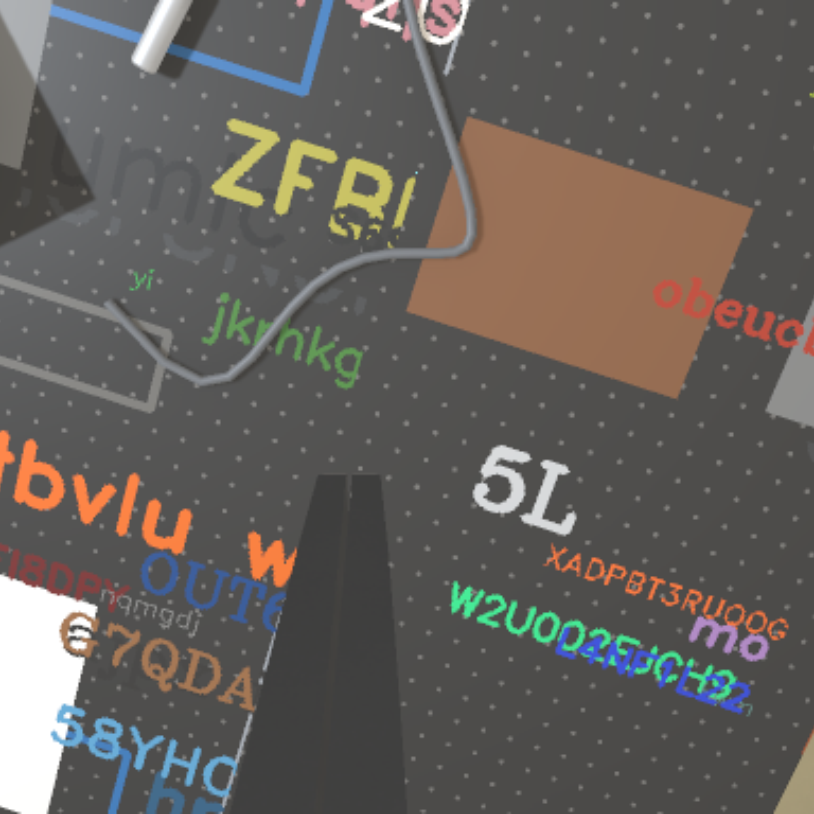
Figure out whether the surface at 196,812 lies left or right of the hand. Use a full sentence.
To grasp the surface at 196,812, the jaws have to slide left.

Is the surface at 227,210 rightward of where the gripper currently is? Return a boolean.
False

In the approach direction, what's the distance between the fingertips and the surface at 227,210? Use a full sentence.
Depth-wise, along the approach, the surface at 227,210 lies in front of the fingers by 9.4 inches.

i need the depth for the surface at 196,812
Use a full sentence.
The z-distance from the camera to the surface at 196,812 is 18.0 inches.

